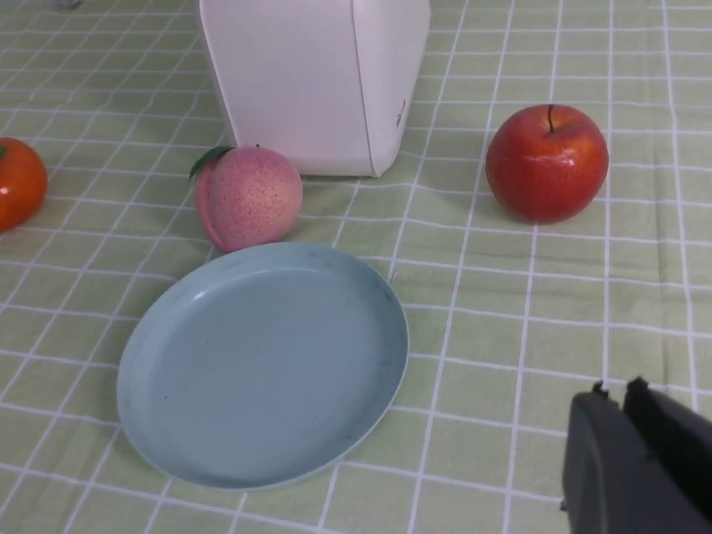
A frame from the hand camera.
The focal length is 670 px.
In terms of distance to the camera, between the spot at (x=564, y=110) and the spot at (x=477, y=100) the larger belongs to the spot at (x=477, y=100).
Of the pair the spot at (x=65, y=375) and the spot at (x=338, y=424), the one farther out is the spot at (x=65, y=375).
The range from the camera to the spot at (x=64, y=48) is 812mm.
Seen from the camera, the spot at (x=278, y=49) lies at a depth of 457mm.
The segment joining the spot at (x=208, y=232) and the spot at (x=338, y=424) has a length of 179mm.
A straight line from the spot at (x=65, y=375) to the spot at (x=477, y=100) would be 411mm long.
Looking through the camera, the spot at (x=208, y=232) is about 494mm away.
In the real scene, the spot at (x=64, y=48) and the spot at (x=564, y=110) are separated by 622mm, point to point.
